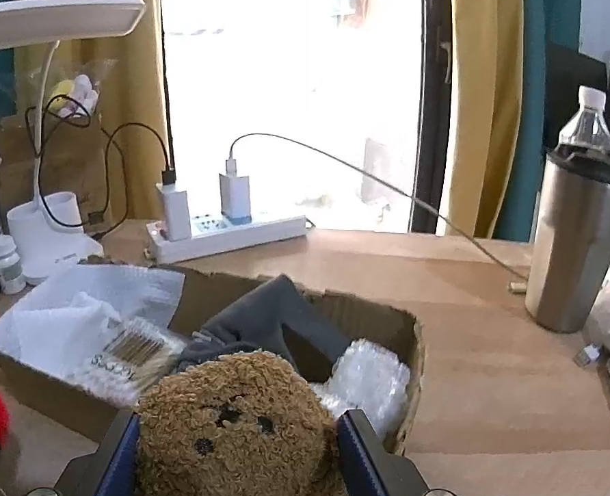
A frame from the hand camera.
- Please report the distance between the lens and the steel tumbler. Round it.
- Approx. 32 centimetres
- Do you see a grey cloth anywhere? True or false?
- True
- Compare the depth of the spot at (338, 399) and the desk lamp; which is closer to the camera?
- The spot at (338, 399)
